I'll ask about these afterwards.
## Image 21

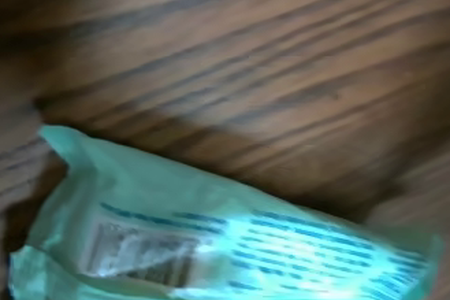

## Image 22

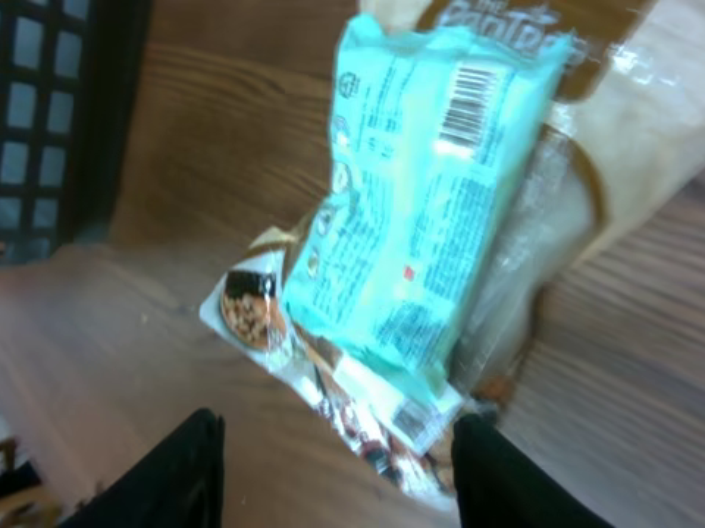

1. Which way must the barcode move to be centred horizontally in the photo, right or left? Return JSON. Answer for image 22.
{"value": "left"}
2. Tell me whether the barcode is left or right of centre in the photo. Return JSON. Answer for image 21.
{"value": "left"}
